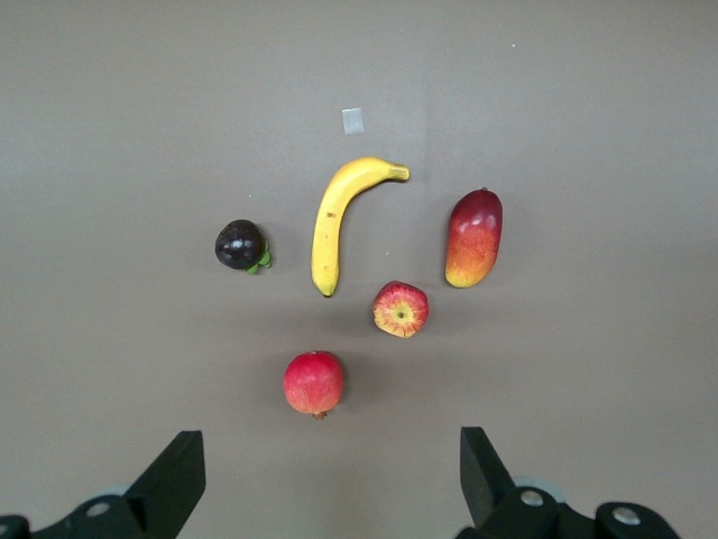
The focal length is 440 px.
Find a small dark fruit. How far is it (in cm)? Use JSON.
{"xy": [240, 244], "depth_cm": 51.7}
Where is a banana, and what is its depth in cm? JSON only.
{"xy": [362, 173], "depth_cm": 52.5}
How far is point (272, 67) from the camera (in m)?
0.537
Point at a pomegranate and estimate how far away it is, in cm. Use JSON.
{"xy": [312, 376], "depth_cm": 53.3}
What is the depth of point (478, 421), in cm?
59.9
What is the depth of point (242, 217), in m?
0.568
